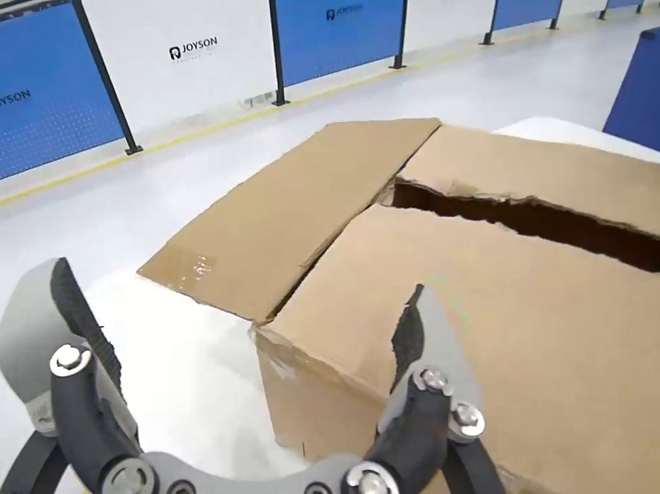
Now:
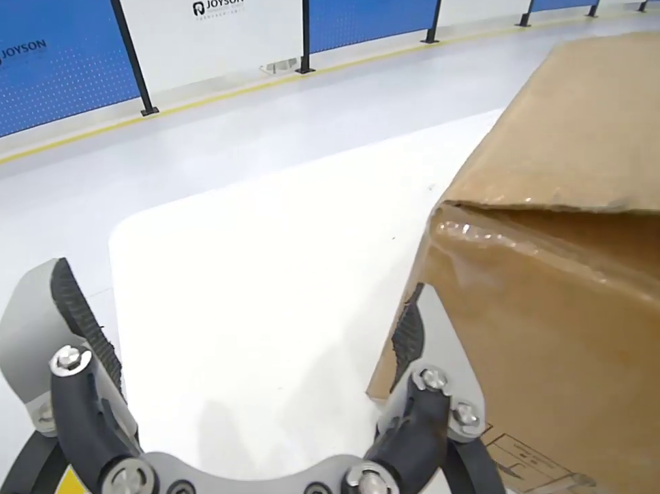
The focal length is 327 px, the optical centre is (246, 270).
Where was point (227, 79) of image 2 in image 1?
[207, 115]
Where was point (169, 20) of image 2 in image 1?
[148, 65]
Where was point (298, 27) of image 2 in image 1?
[271, 63]
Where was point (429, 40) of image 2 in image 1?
[397, 66]
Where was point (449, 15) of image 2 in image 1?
[414, 41]
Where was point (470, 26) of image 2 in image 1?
[435, 49]
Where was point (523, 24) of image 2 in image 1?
[486, 42]
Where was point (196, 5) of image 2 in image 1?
[172, 50]
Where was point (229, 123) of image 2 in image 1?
[210, 158]
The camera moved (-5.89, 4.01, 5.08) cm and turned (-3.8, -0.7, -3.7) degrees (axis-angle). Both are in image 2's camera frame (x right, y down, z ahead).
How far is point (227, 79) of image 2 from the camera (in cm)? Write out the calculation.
Match in image 1: (207, 115)
Lens distortion: small
With the camera's turn undone = (207, 115) rotated by (3.8, 0.7, 3.7) degrees = (221, 86)
Disparity in y = 86 - 79 = 7 px, too small to triangulate
Depth by eye ≈ 275.0 cm
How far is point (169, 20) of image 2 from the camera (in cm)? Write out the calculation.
Match in image 1: (148, 65)
Lens distortion: too large to triangulate
Depth by eye ≈ 220.9 cm
